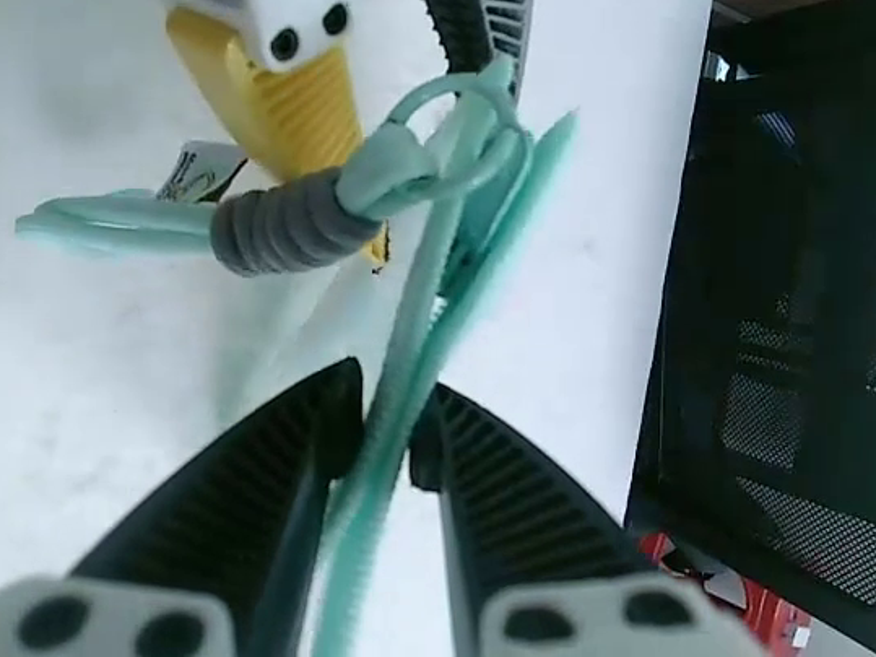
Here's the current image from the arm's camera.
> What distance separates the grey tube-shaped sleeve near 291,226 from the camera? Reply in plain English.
The camera is separated from the grey tube-shaped sleeve near 291,226 by 12.5 cm.
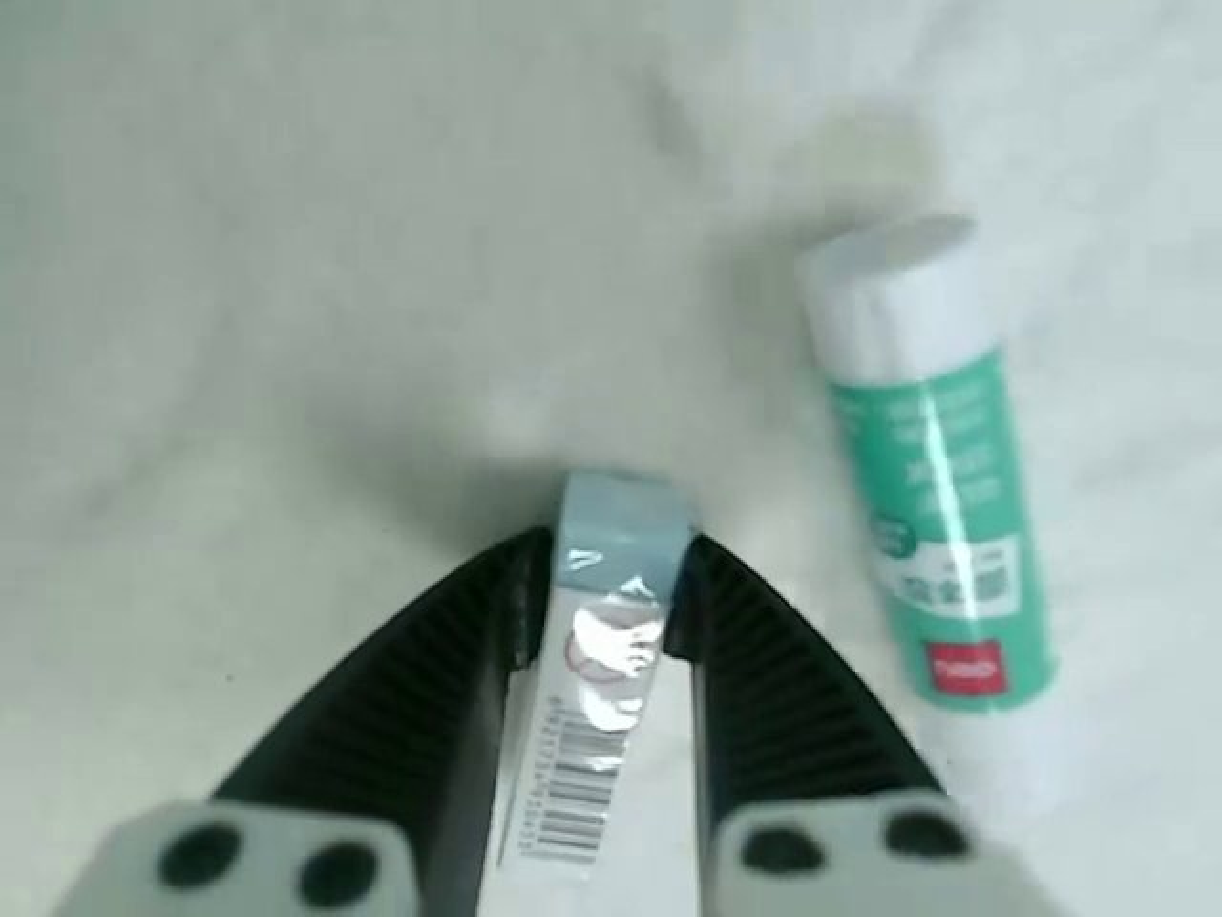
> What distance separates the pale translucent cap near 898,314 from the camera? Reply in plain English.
The camera is separated from the pale translucent cap near 898,314 by 10.8 cm.
